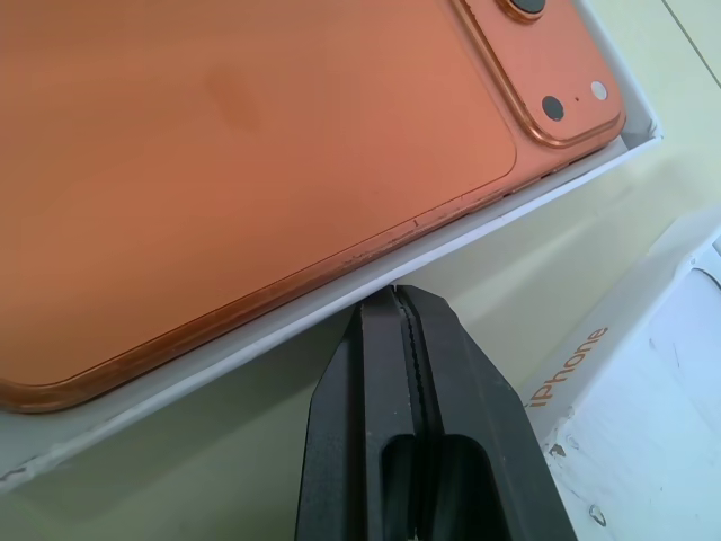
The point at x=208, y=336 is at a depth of 7 centimetres.
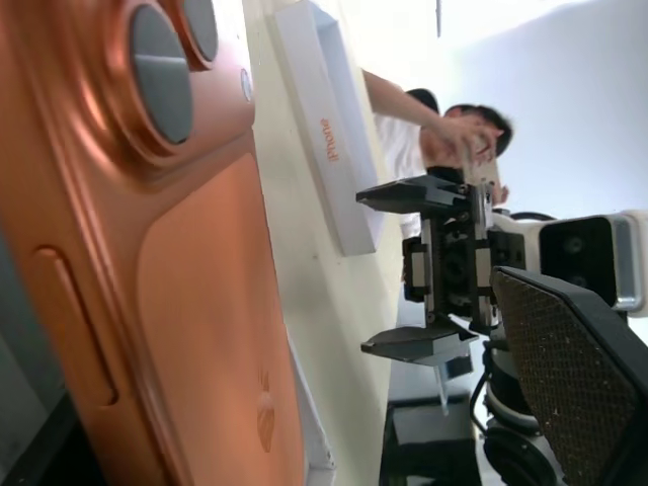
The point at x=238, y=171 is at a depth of 9 centimetres.
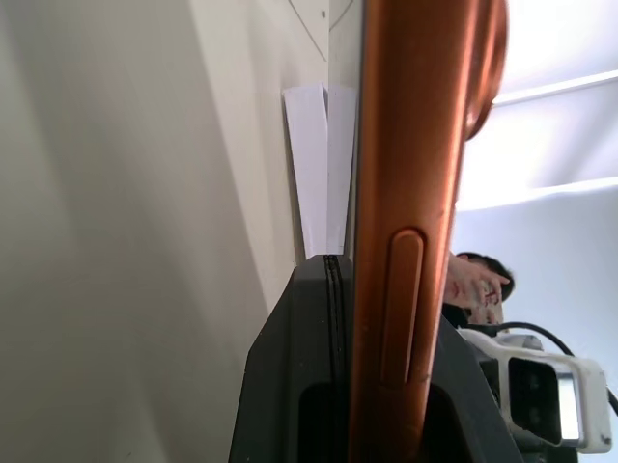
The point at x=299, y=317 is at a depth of 7 centimetres.
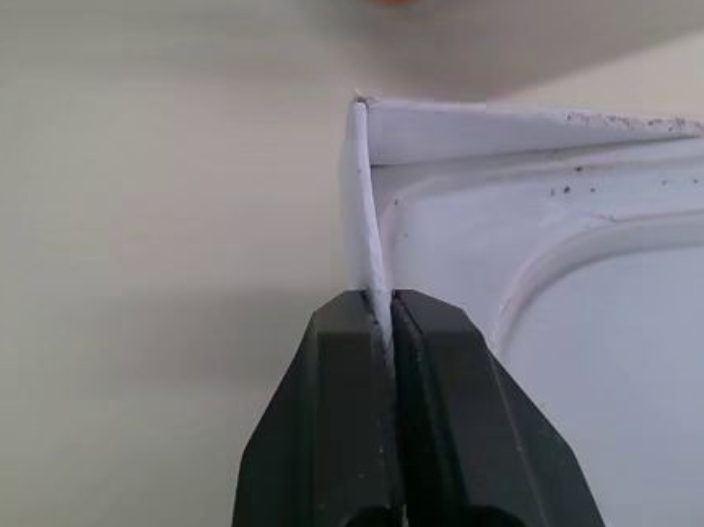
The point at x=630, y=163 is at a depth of 13 centimetres.
